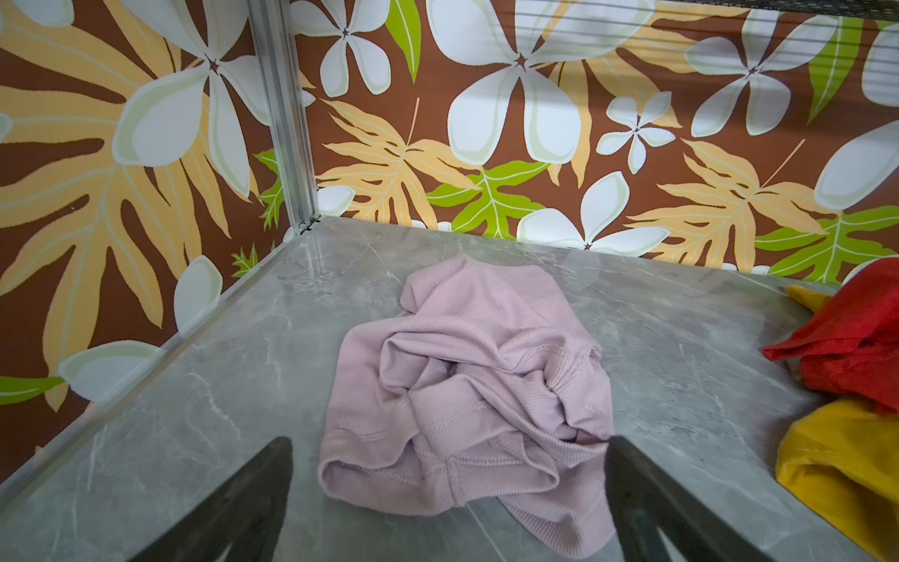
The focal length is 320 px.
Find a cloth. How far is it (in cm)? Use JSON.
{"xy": [469, 408], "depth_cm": 20.5}
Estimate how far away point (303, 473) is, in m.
0.207
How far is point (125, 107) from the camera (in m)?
0.267
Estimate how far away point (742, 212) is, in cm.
45.9
